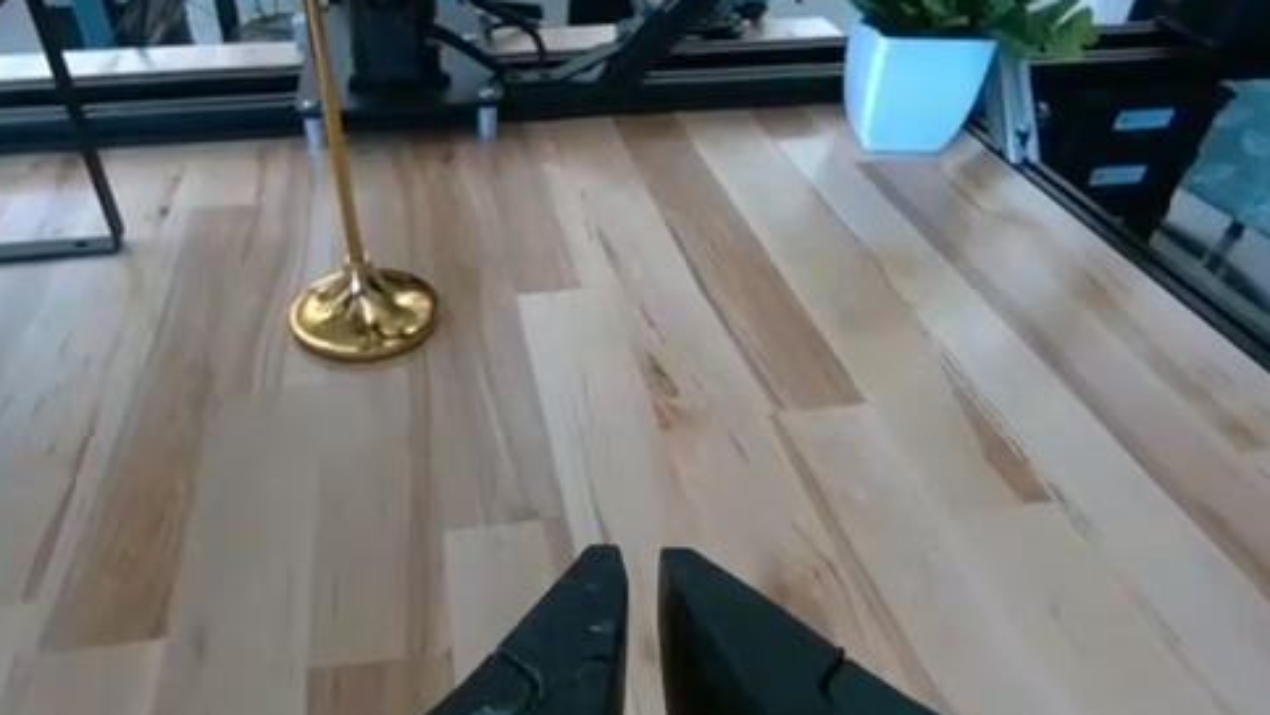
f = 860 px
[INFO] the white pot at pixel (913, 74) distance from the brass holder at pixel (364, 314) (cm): 33.9
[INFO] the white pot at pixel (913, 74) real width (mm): 75
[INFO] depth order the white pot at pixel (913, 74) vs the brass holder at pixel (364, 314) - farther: white pot
